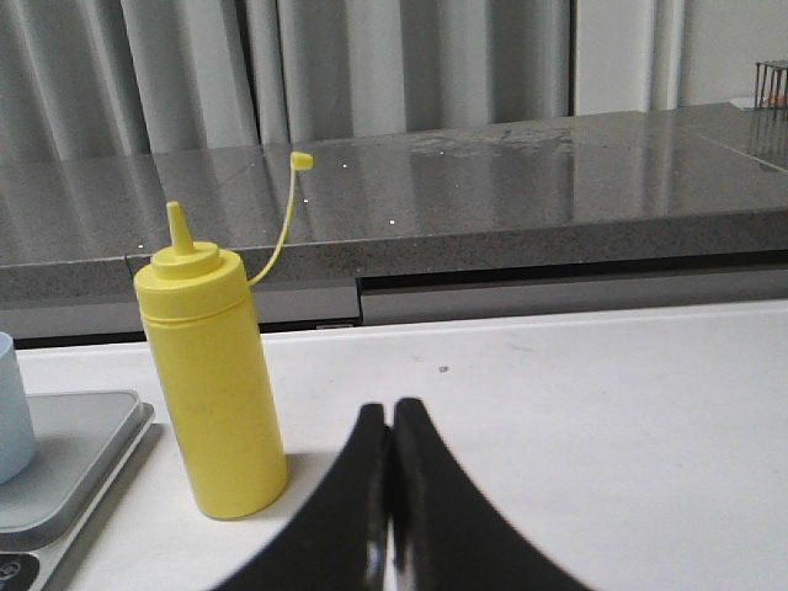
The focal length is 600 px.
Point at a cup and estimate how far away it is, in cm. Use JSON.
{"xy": [17, 437], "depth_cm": 38.9}
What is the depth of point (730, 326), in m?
0.55
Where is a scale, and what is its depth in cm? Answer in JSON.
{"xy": [89, 431], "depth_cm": 43.7}
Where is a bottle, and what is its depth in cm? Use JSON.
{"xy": [192, 288], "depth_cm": 32.7}
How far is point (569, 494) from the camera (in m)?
0.38
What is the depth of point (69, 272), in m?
0.61
